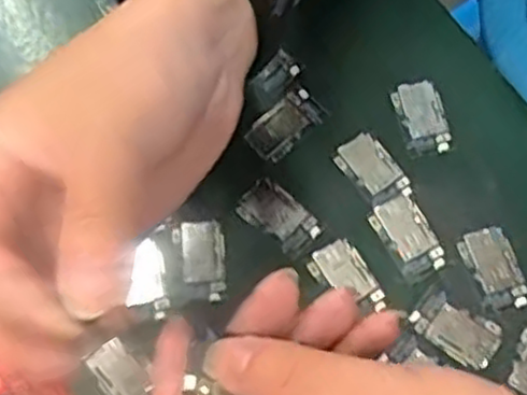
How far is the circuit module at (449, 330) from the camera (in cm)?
32.9
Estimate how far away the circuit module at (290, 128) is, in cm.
36.3
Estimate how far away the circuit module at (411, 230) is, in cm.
34.3
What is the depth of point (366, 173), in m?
0.353
